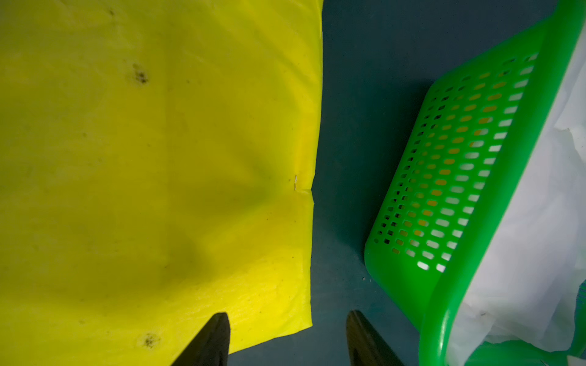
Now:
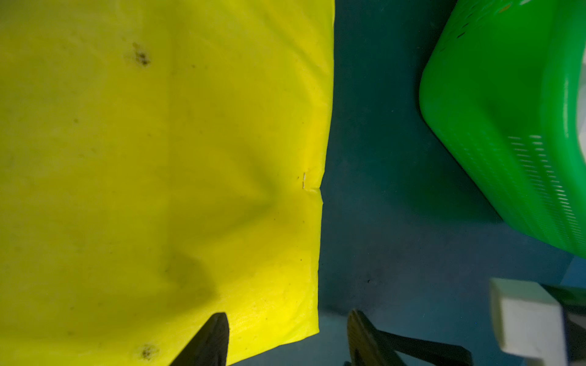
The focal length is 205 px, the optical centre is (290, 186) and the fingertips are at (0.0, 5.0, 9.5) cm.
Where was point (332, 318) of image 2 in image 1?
[326, 313]
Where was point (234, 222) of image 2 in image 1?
[228, 222]
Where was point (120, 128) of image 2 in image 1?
[123, 138]
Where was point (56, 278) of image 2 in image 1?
[68, 272]
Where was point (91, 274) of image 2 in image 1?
[99, 268]
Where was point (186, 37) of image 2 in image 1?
[181, 54]
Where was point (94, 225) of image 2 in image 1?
[101, 225]
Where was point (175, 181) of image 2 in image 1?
[173, 184]
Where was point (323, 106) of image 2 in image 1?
[312, 113]
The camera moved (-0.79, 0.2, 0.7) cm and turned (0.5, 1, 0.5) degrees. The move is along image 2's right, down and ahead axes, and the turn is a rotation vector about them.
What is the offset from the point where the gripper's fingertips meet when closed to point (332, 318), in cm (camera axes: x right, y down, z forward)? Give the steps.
Same point in image 1: (326, 313)
Lens distortion: small
Corrected for the turn = (326, 313) rotated by (-0.5, -1, -0.5) degrees = (324, 315)
Parallax in x = 324 − 332 = -8 px, too small to triangulate
Depth ≈ 19.3 cm
Right of the camera ≈ 4.0 cm
Down from the camera ≈ 11.7 cm
From the fingertips = (right, down, depth) − fingertips = (4.0, 11.7, 19.3) − (0.0, 5.0, 9.5) = (4.0, 6.7, 9.8) cm
Is that point where the fingertips would close? no
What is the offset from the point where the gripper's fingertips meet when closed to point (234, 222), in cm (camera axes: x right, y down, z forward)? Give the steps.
Same point in image 1: (228, 222)
Lens distortion: small
Corrected for the turn = (228, 222) rotated by (-0.5, -1, -0.5) degrees = (224, 225)
Parallax in x = 224 − 234 = -10 px
Pixels from centre = 224 − 290 = -66 px
Depth = (focal length × move right − pixels from centre × move ahead) / parallax = (205 × (-0.79) − (-66) × 0.7) / (-10) = (-161.95 − (-46.2)) / (-10) = -115.75 / (-10) = 11.6 cm
Right of the camera = (x − centre x) × depth / focal length = (234 − 290) × 11.6 / 205 = -3.2 cm
Down from the camera = (y − centre y) × depth / focal length = (222 − 186) × 11.6 / 205 = 2.0 cm
From the fingertips = (right, down, depth) − fingertips = (-3.2, 2.0, 11.6) − (0.0, 5.0, 9.5) = (-3.2, -3.0, 2.1) cm
Is that point where the fingertips would close? no
